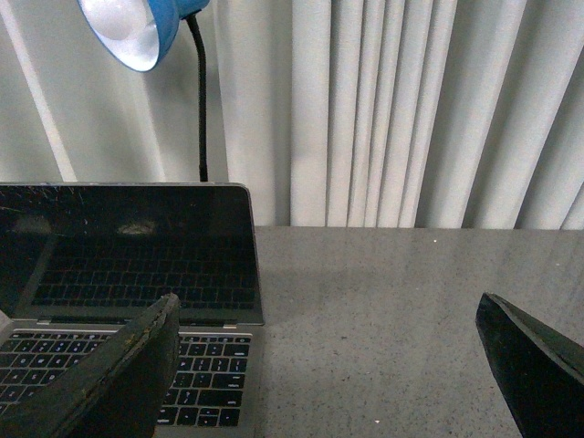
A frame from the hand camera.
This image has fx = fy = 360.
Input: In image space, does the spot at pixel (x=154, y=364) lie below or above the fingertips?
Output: below
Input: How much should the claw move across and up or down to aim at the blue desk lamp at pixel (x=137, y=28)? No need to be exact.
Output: left: 164 millimetres, then up: 58 millimetres
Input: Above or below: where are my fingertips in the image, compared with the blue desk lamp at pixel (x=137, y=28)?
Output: below
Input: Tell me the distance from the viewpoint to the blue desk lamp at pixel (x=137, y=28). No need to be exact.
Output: 359 millimetres
